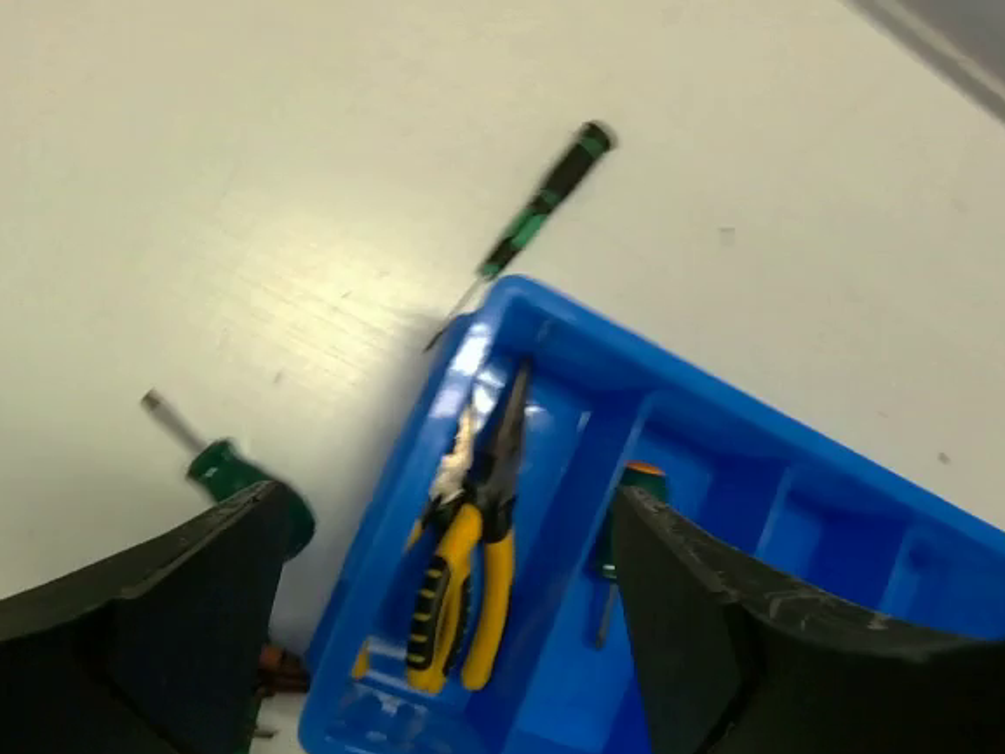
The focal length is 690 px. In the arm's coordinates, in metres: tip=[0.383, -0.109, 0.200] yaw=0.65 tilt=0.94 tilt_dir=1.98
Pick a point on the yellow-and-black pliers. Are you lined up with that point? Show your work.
Yellow-and-black pliers: at (478, 518)
Going straight down, the gripper lands at: (344, 465)
Offset right in the image ≈ 0.060 m
Offset up in the image ≈ -0.024 m
Image right, in the arm's axes = (cos(yaw), sin(yaw)) = (cos(0.65), sin(0.65)) = (0.796, 0.605)
Image up, in the arm's axes = (-sin(yaw), cos(yaw)) = (-0.605, 0.796)
Move = offset right * image right + offset up * image up = 0.060 * (0.796, 0.605) + (-0.024) * (-0.605, 0.796) = (0.062, 0.017) m
New position = tip + move = (0.383, -0.109) + (0.062, 0.017) = (0.445, -0.092) m
Length of the move = sqrt(0.062^2 + 0.017^2) = 0.064 m
Lined up (within 0.02 m)? 0.064 >= 0.02, so no
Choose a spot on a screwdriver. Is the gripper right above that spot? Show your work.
Screwdriver: at (218, 469)
Going straight down, the gripper lands at: (344, 465)
Offset right in the image ≈ -0.056 m
Offset up in the image ≈ 0.000 m
Image right, in the arm's axes = (cos(yaw), sin(yaw)) = (cos(0.65), sin(0.65)) = (0.796, 0.605)
Image up, in the arm's axes = (-sin(yaw), cos(yaw)) = (-0.605, 0.796)
Move = offset right * image right + offset up * image up = -0.056 * (0.796, 0.605) + 0.000 * (-0.605, 0.796) = (-0.045, -0.034) m
New position = tip + move = (0.383, -0.109) + (-0.045, -0.034) = (0.338, -0.143) m
Length of the move = sqrt((-0.045)^2 + (-0.034)^2) = 0.056 m
Lined up (within 0.02 m)? 0.056 >= 0.02, so no
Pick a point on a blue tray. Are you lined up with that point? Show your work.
Blue tray: at (544, 749)
Going straight down, the gripper lands at: (344, 465)
Offset right in the image ≈ 0.097 m
Offset up in the image ≈ -0.143 m
Image right, in the arm's axes = (cos(yaw), sin(yaw)) = (cos(0.65), sin(0.65)) = (0.796, 0.605)
Image up, in the arm's axes = (-sin(yaw), cos(yaw)) = (-0.605, 0.796)
Move = offset right * image right + offset up * image up = 0.097 * (0.796, 0.605) + (-0.143) * (-0.605, 0.796) = (0.164, -0.055) m
New position = tip + move = (0.383, -0.109) + (0.164, -0.055) = (0.547, -0.164) m
Length of the move = sqrt(0.164^2 + (-0.055)^2) = 0.173 m
Lined up (within 0.02 m)? 0.173 >= 0.02, so no
